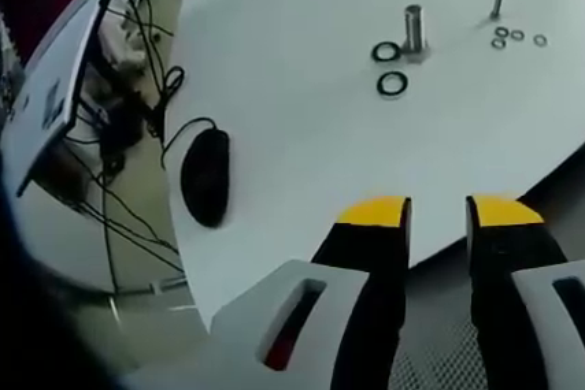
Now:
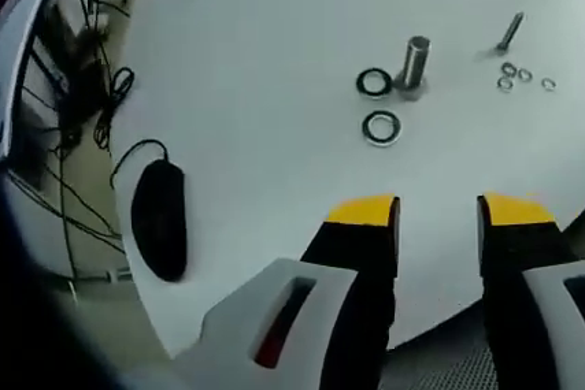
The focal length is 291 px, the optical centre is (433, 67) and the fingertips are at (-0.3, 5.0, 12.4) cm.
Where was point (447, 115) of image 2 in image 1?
[447, 71]
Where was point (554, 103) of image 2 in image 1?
[546, 56]
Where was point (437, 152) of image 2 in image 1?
[440, 101]
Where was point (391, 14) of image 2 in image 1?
[397, 0]
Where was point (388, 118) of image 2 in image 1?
[397, 76]
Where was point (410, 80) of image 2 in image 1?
[413, 44]
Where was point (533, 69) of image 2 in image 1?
[525, 29]
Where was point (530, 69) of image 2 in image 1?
[522, 29]
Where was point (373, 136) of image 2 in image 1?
[385, 91]
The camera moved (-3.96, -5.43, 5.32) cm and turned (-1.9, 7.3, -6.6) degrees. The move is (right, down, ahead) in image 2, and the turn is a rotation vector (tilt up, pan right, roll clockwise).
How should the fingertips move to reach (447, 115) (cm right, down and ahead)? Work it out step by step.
Same point in image 1: (447, 71)
Lens distortion: small
Corrected for the turn = (447, 71) rotated by (1.9, -7.3, 6.6) degrees = (410, 61)
Disparity in y = 61 - 115 = -54 px
Pixels from centre = 61 - 67 = -6 px
Depth = (focal length × move down - pixels from centre × move ahead) / disparity = (291 × (-5.43) - (-6) × 5.32) / (-54) = (-1580.13 - (-31.92)) / (-54) = -1548.21 / (-54) = 28.7 cm
Right of the camera = (x - centre x) × depth / focal length = (447 - 433) × 28.7 / 291 = 1.4 cm
Down from the camera = (y - centre y) × depth / focal length = (115 - 67) × 28.7 / 291 = 4.7 cm
Offset = (right, down, depth) - fingertips = (1.4, 4.7, 28.7) - (-0.3, 5.0, 12.4) = (1.7, -0.3, 16.3) cm
Between the fingers? no
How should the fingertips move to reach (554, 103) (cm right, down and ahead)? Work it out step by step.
Same point in image 1: (546, 56)
Lens distortion: small
Corrected for the turn = (546, 56) rotated by (1.9, -7.3, 6.6) degrees = (506, 57)
Disparity in x = 506 - 554 = -48 px
Pixels from centre = 506 - 433 = 73 px
Depth = (focal length × move right - pixels from centre × move ahead) / disparity = (291 × (-3.96) - 73 × 5.32) / (-48) = (-1152.36 - 388.36) / (-48) = -1540.72 / (-48) = 32.1 cm
Right of the camera ≈ 14.3 cm
Down from the camera ≈ 4.2 cm
Offset = (right, down, depth) - fingertips = (14.3, 4.2, 32.1) - (-0.3, 5.0, 12.4) = (14.6, -0.8, 19.7) cm
Between the fingers? no
